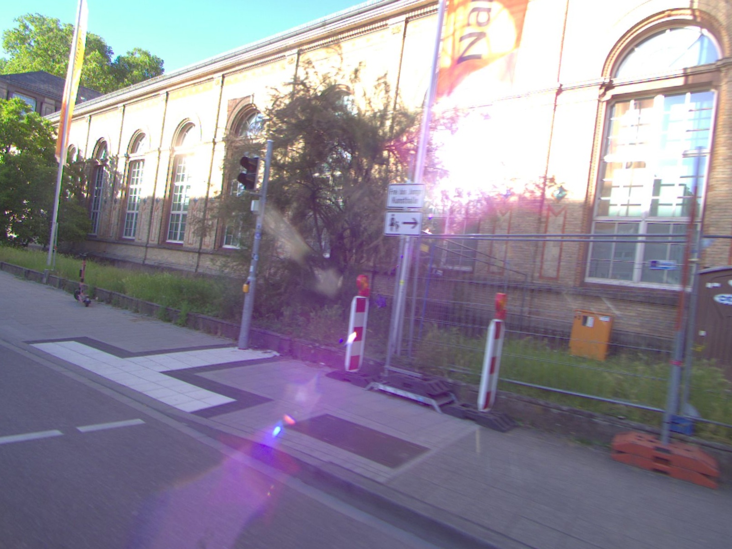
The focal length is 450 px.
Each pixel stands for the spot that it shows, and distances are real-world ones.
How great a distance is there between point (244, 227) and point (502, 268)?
5494 mm

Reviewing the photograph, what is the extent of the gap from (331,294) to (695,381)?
19.0ft

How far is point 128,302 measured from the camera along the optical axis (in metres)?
11.1

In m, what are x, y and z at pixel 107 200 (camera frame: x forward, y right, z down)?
(26.81, -14.93, -4.11)

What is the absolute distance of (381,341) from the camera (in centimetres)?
794

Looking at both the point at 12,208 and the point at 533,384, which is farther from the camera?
the point at 12,208

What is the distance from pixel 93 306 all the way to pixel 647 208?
43.2 ft

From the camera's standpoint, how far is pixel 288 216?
10357mm

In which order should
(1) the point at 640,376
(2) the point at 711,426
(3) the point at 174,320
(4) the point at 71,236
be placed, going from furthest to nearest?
(4) the point at 71,236
(3) the point at 174,320
(1) the point at 640,376
(2) the point at 711,426

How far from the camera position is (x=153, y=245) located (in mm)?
23003

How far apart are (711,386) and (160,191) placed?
23623 mm

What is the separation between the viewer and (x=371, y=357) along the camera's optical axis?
22.8 ft

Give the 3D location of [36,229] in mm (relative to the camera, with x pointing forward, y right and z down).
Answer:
(23461, -16588, -2167)

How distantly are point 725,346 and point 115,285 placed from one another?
44.5 feet

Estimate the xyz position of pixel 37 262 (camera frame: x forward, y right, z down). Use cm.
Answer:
(1730, -1224, -41)

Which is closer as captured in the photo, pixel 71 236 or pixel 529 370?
pixel 529 370

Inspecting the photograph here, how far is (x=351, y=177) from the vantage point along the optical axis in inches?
344

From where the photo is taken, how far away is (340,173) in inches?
332

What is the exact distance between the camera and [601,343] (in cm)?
904

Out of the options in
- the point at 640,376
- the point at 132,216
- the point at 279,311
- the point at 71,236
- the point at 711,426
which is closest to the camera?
the point at 711,426

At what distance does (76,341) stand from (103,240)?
21.9 m

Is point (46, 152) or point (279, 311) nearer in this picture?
point (279, 311)

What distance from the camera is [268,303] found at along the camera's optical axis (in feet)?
30.6
